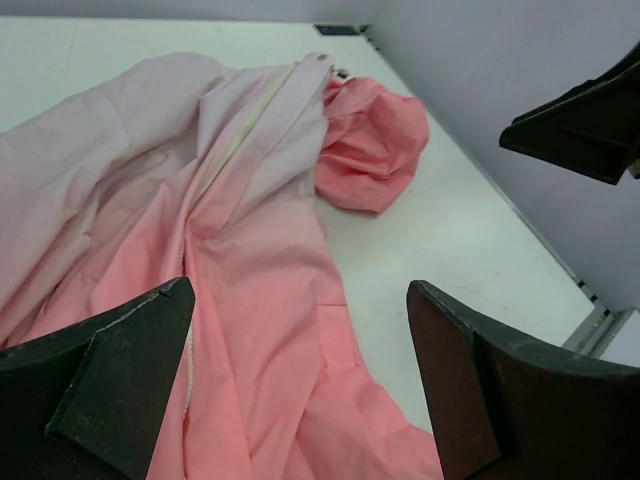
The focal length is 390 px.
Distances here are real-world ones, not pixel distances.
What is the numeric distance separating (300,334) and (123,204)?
198 mm

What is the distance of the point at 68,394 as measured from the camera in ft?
0.251

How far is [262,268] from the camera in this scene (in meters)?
0.357

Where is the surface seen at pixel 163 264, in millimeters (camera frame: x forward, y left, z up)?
(311, 118, -16)

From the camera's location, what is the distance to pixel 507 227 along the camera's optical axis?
64.6 centimetres

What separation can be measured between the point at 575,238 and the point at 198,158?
652mm

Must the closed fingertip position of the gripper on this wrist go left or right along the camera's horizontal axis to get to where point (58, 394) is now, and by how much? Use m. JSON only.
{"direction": "left", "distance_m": 0.043}

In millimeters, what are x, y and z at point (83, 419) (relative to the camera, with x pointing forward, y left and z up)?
(82, 48, -37)

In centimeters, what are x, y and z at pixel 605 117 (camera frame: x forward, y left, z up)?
(24.8, -18.8, 8.1)

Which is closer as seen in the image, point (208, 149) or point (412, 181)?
point (208, 149)

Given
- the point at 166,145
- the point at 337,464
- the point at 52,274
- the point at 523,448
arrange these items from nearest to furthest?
the point at 523,448 < the point at 337,464 < the point at 52,274 < the point at 166,145

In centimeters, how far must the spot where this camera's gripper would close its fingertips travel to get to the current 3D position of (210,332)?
18.6

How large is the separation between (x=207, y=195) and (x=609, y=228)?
0.647 m

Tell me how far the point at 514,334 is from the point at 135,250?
30.1cm

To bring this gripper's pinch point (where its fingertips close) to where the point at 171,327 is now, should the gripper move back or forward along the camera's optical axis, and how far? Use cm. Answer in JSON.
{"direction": "back", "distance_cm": 2.0}

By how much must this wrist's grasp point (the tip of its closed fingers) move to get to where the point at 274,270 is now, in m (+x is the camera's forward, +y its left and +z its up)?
(0.214, 0.030, -0.008)

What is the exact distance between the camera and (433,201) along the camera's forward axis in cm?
60.5

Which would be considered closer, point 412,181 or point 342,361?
point 342,361

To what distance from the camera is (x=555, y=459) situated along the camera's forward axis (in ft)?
0.207

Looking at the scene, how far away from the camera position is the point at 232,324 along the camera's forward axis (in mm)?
319

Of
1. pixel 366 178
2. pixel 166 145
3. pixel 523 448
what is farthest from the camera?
pixel 366 178

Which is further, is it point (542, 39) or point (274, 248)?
point (542, 39)

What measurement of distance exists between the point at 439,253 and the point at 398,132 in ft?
0.576

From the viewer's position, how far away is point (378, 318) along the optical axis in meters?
0.451

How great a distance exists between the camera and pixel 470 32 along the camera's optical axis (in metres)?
0.701

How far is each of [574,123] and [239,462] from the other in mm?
318

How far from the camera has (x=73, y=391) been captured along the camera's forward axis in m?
0.078
